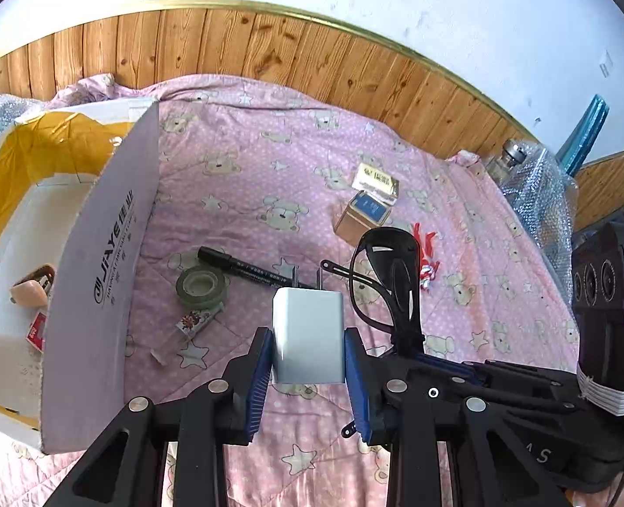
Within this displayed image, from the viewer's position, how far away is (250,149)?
399mm

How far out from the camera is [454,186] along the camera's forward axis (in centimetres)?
55.2

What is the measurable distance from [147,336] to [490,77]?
0.813 metres

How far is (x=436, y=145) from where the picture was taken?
2.012 feet

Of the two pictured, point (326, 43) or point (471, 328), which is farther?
point (326, 43)

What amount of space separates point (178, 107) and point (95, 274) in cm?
39.2

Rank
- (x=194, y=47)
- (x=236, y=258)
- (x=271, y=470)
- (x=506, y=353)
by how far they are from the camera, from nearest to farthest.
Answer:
(x=271, y=470), (x=236, y=258), (x=506, y=353), (x=194, y=47)

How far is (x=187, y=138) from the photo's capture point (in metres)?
0.367

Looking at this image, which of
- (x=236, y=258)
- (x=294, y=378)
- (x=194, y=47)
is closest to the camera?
(x=294, y=378)

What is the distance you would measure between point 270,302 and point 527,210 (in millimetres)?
830

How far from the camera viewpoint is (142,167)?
212mm

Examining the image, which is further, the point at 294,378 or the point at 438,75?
the point at 438,75

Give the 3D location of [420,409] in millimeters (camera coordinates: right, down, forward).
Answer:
(32, 45, 65)

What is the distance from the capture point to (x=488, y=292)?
37.8cm

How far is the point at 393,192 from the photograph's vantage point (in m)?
0.406

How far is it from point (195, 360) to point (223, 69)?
19.86 inches

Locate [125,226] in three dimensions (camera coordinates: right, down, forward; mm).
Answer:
(-157, -24, 186)

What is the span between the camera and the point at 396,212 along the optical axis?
1.363ft

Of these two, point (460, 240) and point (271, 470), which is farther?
point (460, 240)

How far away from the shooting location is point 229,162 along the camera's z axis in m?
0.367

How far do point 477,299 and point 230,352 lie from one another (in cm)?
33.2

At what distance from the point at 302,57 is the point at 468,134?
46.8 centimetres

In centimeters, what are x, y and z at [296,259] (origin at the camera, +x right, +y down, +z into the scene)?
(-1.7, 0.7, 29.9)
